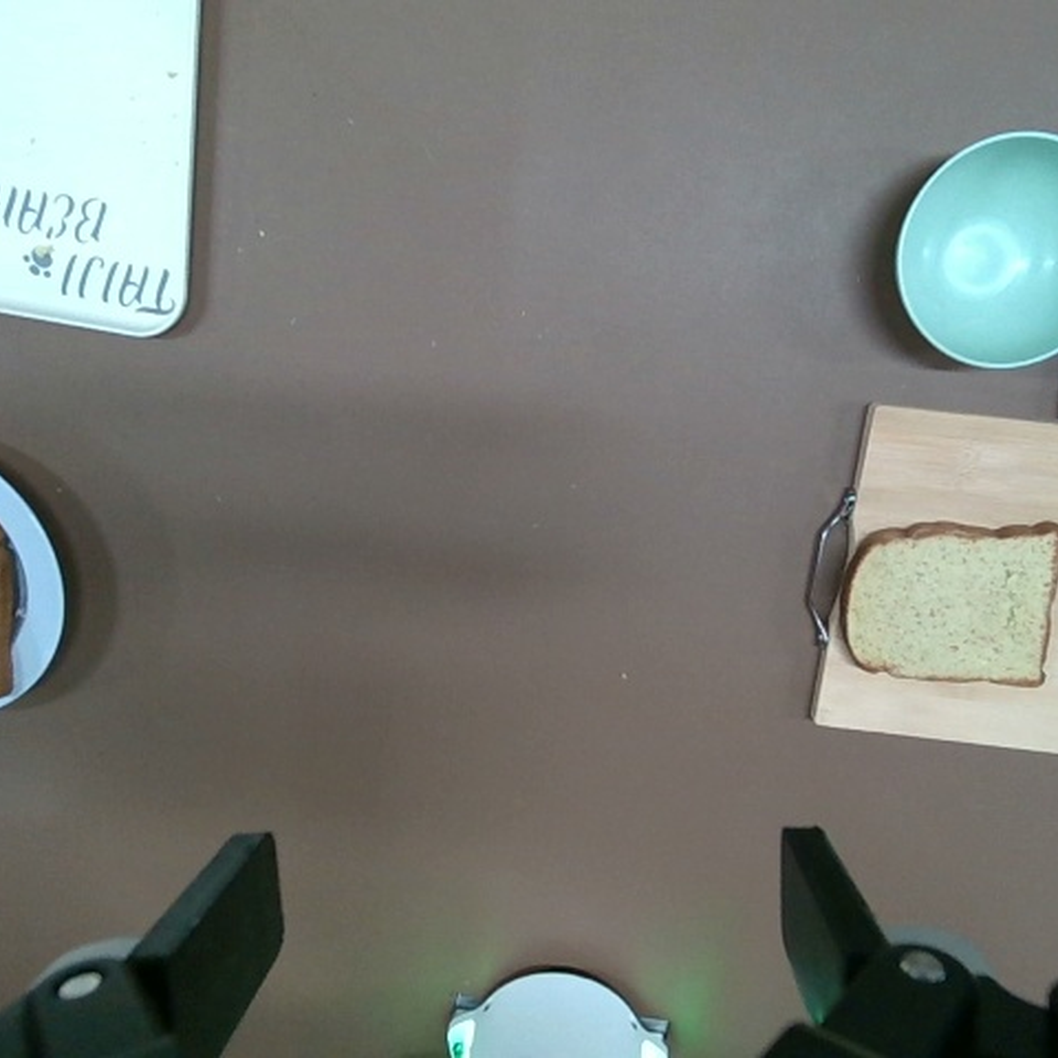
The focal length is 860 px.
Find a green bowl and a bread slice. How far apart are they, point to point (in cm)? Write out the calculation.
Green bowl: pixel (1012, 243), depth ≈ 53.6 cm
Bread slice: pixel (948, 600), depth ≈ 58.5 cm
Gap in the image plane ≈ 23.1 cm
Depth gap = 58.5 - 53.6 = 4.9 cm
Distance = sqrt(gap in the image plane^2 + depth gap^2) = sqrt(23.1^2 + 4.9^2) = 23.6 cm
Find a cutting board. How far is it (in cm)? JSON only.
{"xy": [929, 463], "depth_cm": 57.8}
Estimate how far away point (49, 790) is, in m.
0.69
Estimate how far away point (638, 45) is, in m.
0.53
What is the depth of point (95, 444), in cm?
61.6
